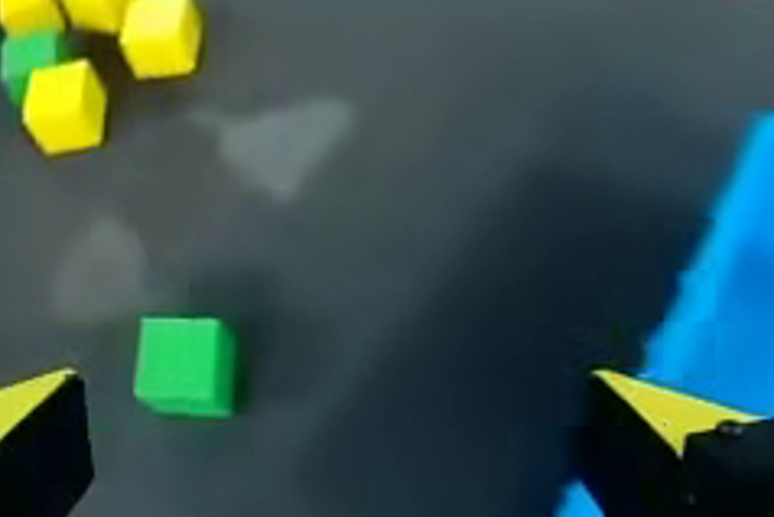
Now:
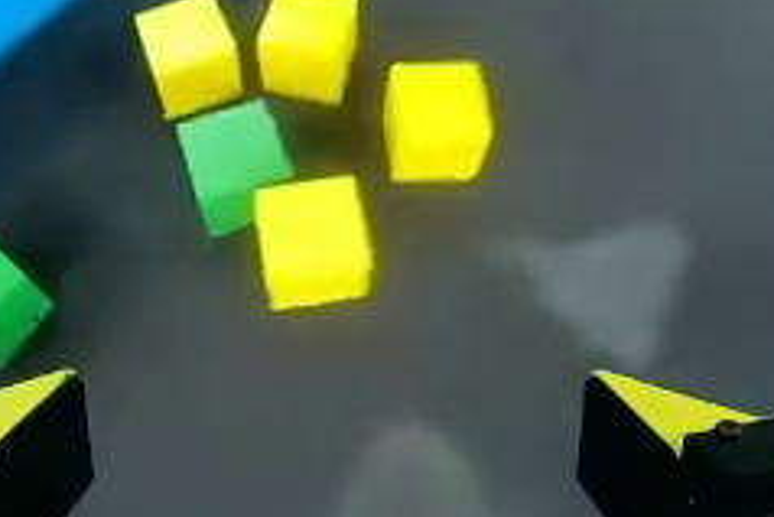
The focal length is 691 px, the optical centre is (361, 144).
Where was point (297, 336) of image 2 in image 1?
[57, 175]
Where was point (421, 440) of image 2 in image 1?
[112, 239]
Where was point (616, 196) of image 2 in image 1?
[294, 85]
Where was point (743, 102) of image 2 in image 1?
[441, 15]
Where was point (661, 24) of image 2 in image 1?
out of view
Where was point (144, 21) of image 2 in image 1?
out of view
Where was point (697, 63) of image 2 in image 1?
out of view
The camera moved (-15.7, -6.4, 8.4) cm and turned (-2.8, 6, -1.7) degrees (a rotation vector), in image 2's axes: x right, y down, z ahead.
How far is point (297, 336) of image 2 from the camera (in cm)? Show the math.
In image 1: (57, 175)
Lens distortion: too large to triangulate
Depth by eye ≈ 20.8 cm
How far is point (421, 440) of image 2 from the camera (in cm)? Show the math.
In image 1: (112, 239)
Lens distortion: too large to triangulate
Depth by eye ≈ 19.2 cm
